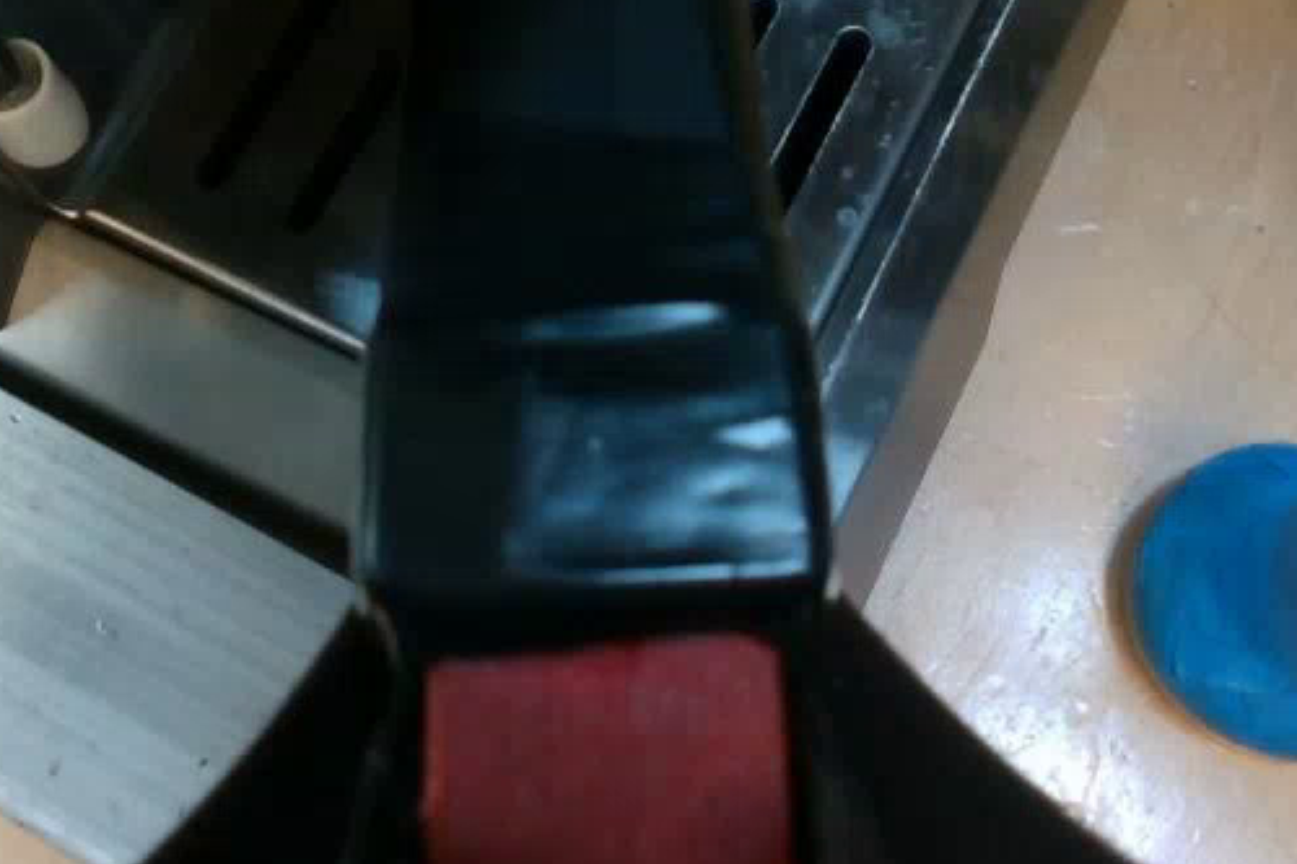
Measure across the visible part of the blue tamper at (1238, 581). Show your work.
Physical span ≈ 4.7 cm
Edges: (1238, 450), (1238, 740)
Span in the image = 740 - 450 = 290 px
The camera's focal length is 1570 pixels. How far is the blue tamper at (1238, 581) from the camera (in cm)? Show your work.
Distance from the camera = focal length · physical span / span in the image = 1570 · 4.7 / 290 = 25.4 cm
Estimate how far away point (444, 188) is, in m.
0.09
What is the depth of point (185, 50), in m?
0.25
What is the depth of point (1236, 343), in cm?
28.0
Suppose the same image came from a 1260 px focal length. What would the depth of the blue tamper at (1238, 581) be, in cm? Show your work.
Distance from the camera = focal length · physical span / span in the image = 1260 · 4.7 / 290 = 20.4 cm
